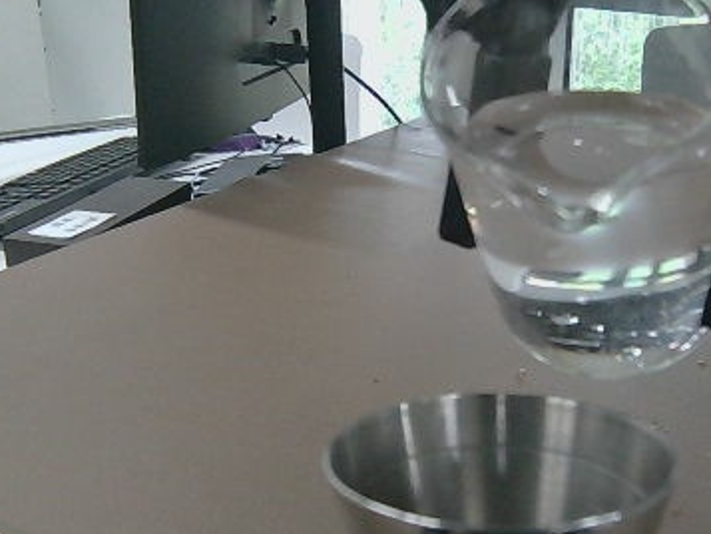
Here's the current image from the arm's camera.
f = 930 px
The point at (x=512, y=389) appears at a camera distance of 0.553 m.
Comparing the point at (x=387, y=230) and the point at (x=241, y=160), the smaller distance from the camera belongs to the point at (x=387, y=230).
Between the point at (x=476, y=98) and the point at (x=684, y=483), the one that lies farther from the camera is the point at (x=684, y=483).
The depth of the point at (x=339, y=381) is 0.565 m.
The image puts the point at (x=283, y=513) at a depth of 0.444 m.
